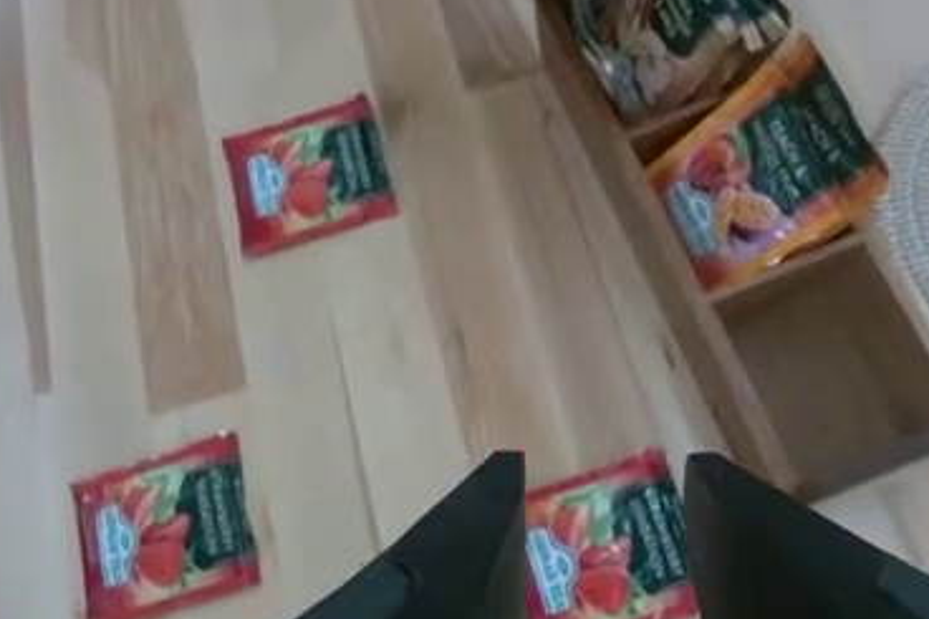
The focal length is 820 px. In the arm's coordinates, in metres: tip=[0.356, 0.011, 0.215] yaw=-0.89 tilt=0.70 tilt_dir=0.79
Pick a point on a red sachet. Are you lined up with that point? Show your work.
Red sachet: at (607, 534)
Going straight down, the gripper lands at: (606, 575)
Gap right in the picture ≈ 0.001 m
Gap up in the picture ≈ 0.015 m
Picture right, in the arm's axes = (cos(yaw), sin(yaw)) = (cos(-0.89), sin(-0.89)) = (0.629, -0.777)
Picture up, in the arm's axes = (-sin(yaw), cos(yaw)) = (0.777, 0.629)
Move = gap right × picture right + gap up × picture up = 0.001 × (0.629, -0.777) + 0.015 × (0.777, 0.629) = (0.012, 0.009) m
Goal = tip + move = (0.356, 0.011) + (0.012, 0.009) = (0.368, 0.020) m
Length of the move = √(0.012² + 0.009²) = 0.015 m
Lined up (within 0.02 m)? 0.015 < 0.02, so yes
